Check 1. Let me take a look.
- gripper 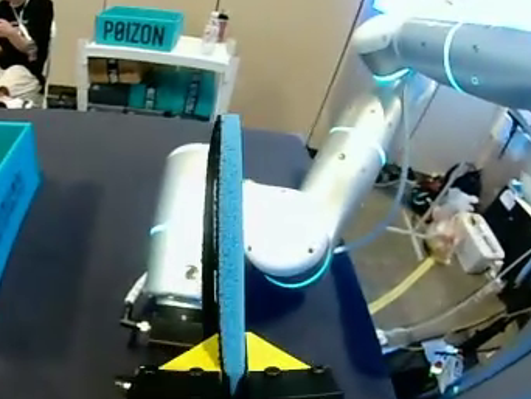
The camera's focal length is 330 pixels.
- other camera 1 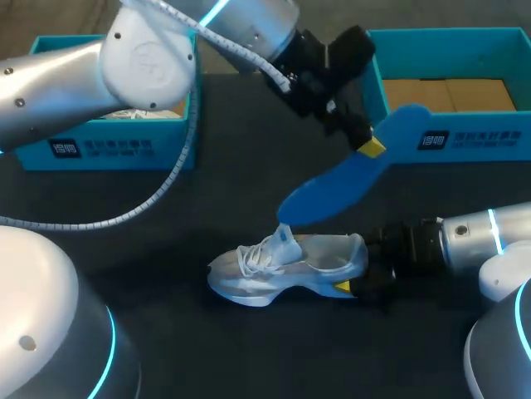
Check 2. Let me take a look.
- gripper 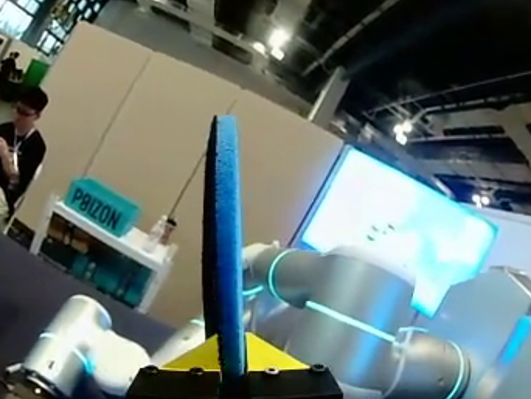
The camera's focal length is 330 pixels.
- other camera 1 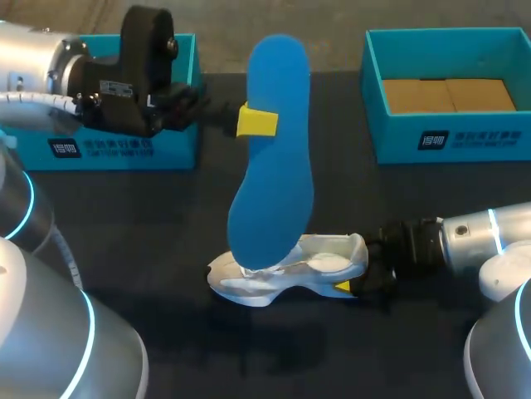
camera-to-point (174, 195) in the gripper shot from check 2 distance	7.2 ft
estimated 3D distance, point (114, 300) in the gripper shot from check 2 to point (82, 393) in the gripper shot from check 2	1.5 ft
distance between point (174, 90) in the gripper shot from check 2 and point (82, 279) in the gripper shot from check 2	4.7 ft
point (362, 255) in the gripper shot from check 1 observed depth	6.0 ft
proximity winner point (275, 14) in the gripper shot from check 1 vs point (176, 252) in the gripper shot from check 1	Point (176, 252) in the gripper shot from check 1
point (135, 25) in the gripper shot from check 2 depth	21.4 ft
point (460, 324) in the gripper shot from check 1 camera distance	5.3 ft
